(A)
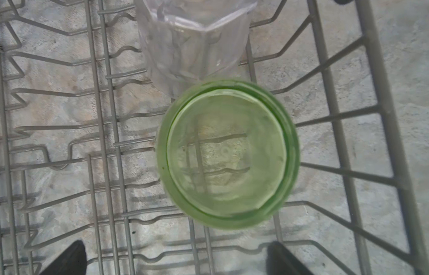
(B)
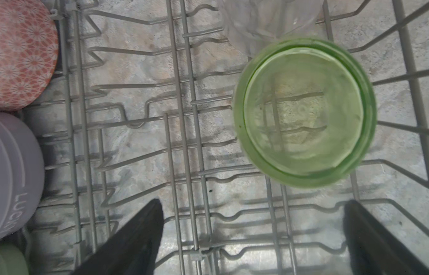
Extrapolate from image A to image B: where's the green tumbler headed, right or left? Right
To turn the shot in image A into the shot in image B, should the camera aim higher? No
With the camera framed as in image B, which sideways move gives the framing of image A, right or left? Right
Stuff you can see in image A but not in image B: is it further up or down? Up
